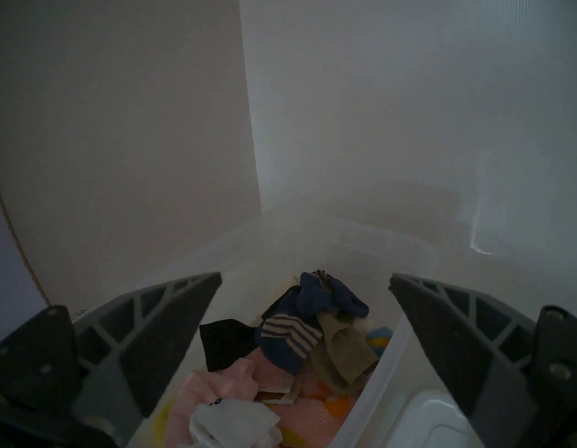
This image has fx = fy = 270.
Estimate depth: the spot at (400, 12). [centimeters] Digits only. 34.4
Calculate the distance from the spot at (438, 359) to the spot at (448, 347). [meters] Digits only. 0.008
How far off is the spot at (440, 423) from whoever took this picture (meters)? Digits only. 0.331
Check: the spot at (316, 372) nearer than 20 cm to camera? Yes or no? no
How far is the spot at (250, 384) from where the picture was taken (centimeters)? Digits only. 34.7
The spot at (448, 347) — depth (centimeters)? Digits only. 7.3
